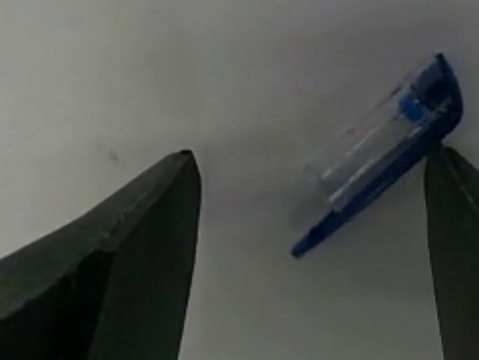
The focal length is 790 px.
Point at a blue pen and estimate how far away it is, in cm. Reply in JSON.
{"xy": [420, 111], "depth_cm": 14.9}
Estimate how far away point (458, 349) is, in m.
0.109
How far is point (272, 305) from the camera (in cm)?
16.4
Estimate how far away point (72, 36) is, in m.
0.161
